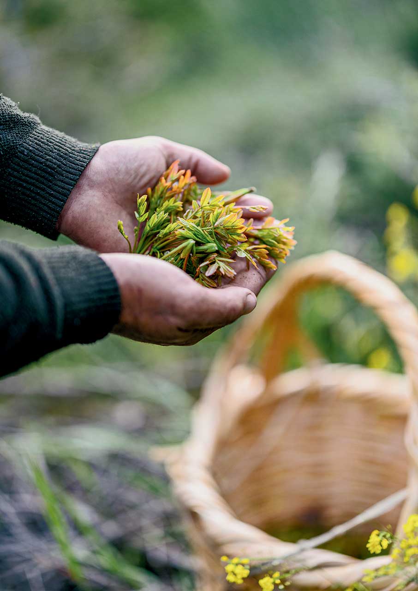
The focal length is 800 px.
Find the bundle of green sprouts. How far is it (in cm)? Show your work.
Pixel: (204, 230)
Endpoints: (119, 221), (287, 251)
Size in the image = sqrt((287 - 119)^2 + (251 - 221)^2) = 171 px
Actual size: about 13.7 cm
Distance from the camera = focal length * actual size / size in the image = 800 * 13.7 / 171 = 64.1 cm
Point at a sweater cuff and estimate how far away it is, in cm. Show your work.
Pixel: (45, 177)
Endpoints: (29, 228), (61, 132)
Size in the image = sqrt((61 - 29)^2 + (228 - 132)^2) = 101 px
Actual size: about 8.8 cm
Distance from the camera = focal length * actual size / size in the image = 800 * 8.8 / 101 = 69.7 cm
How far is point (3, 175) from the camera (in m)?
0.69
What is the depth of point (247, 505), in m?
0.95
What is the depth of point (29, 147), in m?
0.69
